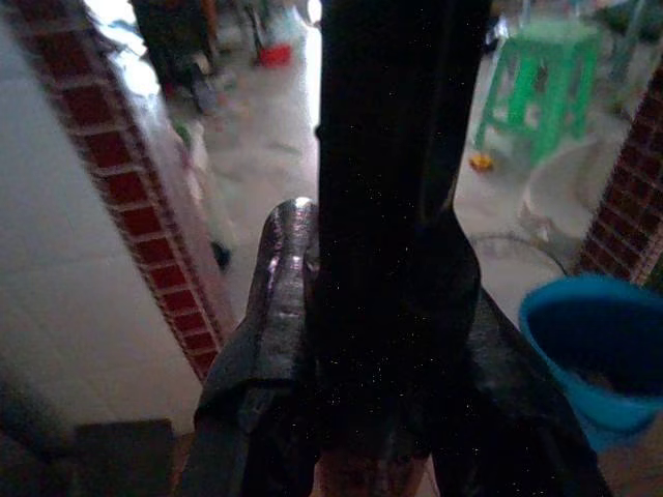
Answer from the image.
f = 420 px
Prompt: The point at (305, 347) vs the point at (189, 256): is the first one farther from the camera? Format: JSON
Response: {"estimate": false}

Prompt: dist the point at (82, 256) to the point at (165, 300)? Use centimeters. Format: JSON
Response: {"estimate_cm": 12.5}

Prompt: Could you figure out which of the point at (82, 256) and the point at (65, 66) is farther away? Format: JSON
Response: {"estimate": "point at (82, 256)"}

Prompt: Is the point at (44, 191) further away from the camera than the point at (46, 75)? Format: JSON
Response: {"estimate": true}

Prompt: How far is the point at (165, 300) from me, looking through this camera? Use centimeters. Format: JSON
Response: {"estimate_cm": 61.0}

